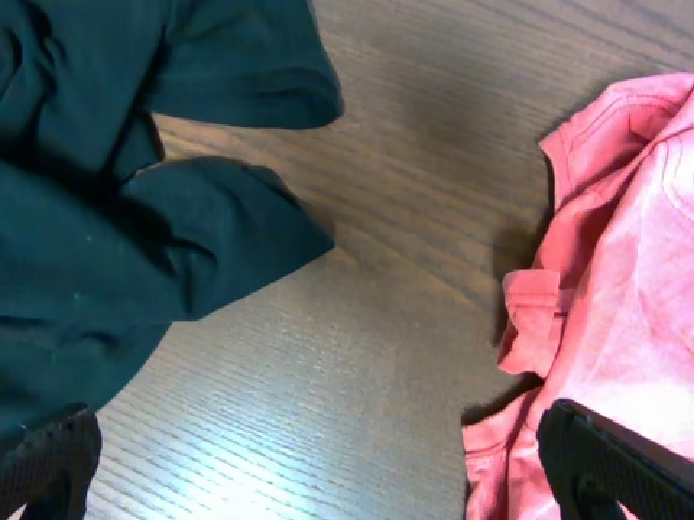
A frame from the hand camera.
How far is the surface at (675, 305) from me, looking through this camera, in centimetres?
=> approximately 27.6 cm
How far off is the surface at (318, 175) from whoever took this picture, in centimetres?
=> approximately 29.4 cm
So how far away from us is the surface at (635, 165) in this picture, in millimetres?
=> approximately 278 mm
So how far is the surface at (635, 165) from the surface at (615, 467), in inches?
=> approximately 10.0 in
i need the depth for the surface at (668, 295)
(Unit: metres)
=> approximately 0.277 m
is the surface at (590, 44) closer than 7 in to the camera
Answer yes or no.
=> no
